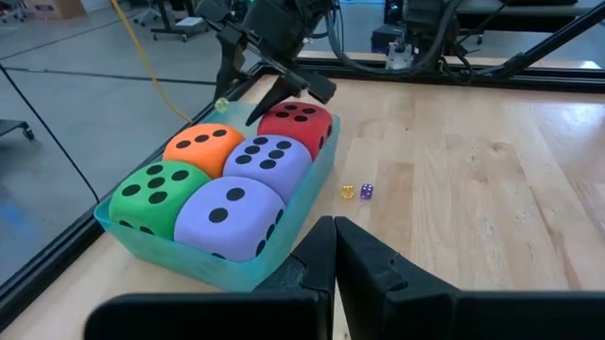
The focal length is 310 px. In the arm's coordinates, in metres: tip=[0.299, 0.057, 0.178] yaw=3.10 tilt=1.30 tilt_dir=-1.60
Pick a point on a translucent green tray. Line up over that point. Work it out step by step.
Translucent green tray: at (237, 274)
Where the gripper would land: below the image
Gap right in the image ≈ -0.072 m
Gap up in the image ≈ 0.078 m
Image right, in the arm's axes = (cos(yaw), sin(yaw)) = (cos(3.10), sin(3.10)) = (-0.999, 0.042)
Image up, in the arm's axes = (-sin(yaw), cos(yaw)) = (-0.042, -0.999)
Move = gap right × image right + gap up × image up = -0.072 × (-0.999, 0.042) + 0.078 × (-0.042, -0.999) = (0.069, -0.081) m
Goal = tip + move = (0.299, 0.057) + (0.069, -0.081) = (0.368, -0.024) m
Length of the move = √(0.069² + (-0.081)²) = 0.106 m
Already lined up (within 0.02 m)? 0.106 ≥ 0.02, so no
